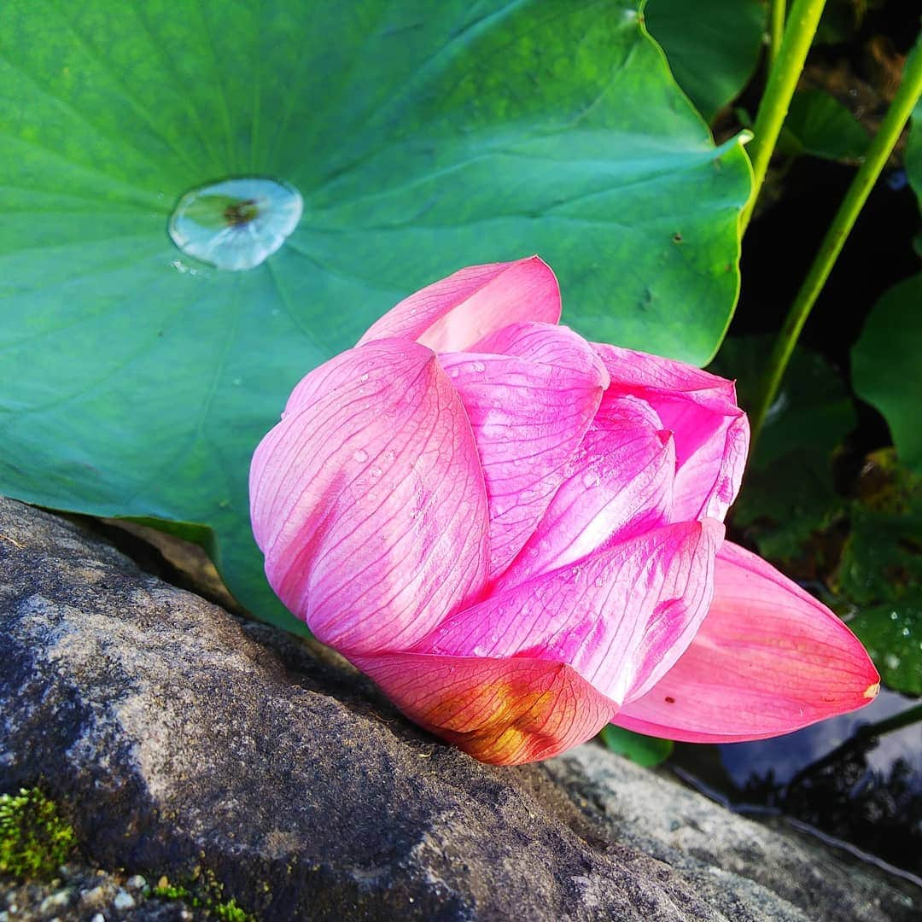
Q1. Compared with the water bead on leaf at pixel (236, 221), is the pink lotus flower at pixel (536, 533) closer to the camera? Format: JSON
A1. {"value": true}

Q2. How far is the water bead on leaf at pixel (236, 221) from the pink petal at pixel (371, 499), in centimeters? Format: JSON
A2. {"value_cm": 15.8}

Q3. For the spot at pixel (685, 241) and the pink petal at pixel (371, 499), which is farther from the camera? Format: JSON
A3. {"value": "spot at pixel (685, 241)"}

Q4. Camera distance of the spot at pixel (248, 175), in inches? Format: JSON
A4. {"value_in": 17.5}

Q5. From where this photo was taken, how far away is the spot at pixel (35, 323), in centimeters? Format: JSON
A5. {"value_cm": 40.9}

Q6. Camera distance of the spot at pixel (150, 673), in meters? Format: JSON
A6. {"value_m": 0.308}

